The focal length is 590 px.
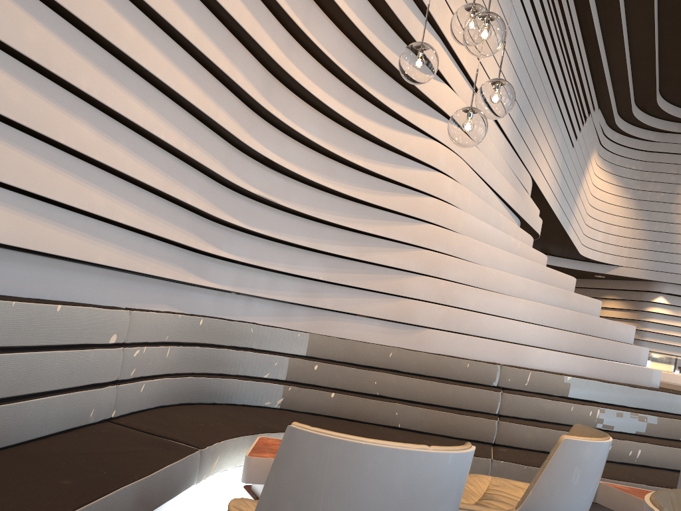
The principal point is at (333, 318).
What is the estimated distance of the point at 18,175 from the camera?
182 cm

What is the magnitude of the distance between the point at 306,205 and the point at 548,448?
230 centimetres

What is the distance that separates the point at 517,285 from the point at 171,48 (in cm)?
330

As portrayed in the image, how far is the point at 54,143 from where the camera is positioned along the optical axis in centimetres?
196

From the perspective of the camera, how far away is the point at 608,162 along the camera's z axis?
10656mm

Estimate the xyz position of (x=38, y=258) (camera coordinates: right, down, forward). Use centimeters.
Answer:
(-110, -23, 219)

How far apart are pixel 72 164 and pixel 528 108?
483 centimetres

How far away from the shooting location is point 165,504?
98.7 inches

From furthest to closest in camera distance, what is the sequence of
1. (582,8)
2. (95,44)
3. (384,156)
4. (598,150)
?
(598,150), (582,8), (384,156), (95,44)

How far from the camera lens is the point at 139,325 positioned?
2.87 meters

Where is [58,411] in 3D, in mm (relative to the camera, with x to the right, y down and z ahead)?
(-1096, 368, 2333)

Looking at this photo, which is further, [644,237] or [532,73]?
[644,237]

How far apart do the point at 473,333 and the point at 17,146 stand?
10.8 ft

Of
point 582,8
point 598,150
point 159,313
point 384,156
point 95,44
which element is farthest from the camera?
point 598,150

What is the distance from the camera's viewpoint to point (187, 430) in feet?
9.37

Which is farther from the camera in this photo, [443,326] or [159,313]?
[443,326]

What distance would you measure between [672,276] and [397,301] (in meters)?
8.67

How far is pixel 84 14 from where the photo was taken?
1.81 meters

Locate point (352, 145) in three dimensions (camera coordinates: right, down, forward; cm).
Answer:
(11, -105, 354)

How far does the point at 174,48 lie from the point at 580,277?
1123cm

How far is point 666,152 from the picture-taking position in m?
10.7

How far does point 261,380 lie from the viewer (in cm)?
382

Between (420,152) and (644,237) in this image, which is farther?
(644,237)
